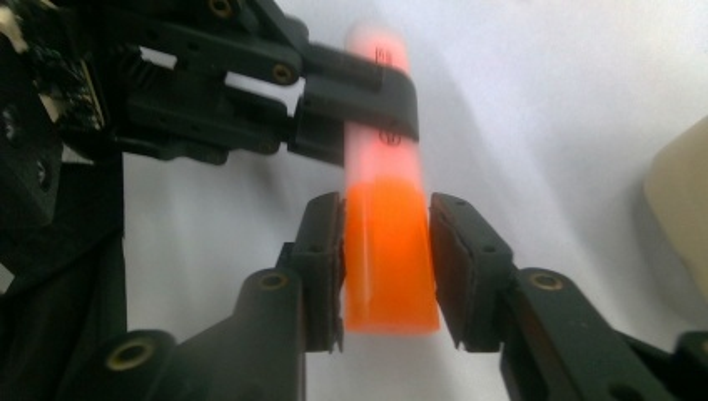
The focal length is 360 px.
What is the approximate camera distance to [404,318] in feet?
0.261

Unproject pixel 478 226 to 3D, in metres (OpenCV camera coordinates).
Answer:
(0.028, 0.006, 0.080)

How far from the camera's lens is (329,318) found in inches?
2.88

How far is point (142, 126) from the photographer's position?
13.0 centimetres

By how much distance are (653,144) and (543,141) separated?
0.150 feet

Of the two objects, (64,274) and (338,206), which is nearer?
(338,206)

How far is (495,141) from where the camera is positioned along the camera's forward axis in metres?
0.171

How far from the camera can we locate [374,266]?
8.2 cm

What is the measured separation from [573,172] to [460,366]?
9.8cm

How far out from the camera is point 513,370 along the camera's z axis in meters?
0.066

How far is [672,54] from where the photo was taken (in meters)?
0.171

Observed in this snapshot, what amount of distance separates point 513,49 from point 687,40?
78mm

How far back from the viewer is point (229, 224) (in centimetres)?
17.9

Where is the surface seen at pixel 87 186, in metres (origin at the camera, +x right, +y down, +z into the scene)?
(-0.202, -0.011, 0.274)

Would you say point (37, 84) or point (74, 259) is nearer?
point (37, 84)

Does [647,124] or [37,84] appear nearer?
[37,84]

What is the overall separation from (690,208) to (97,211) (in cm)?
34.0
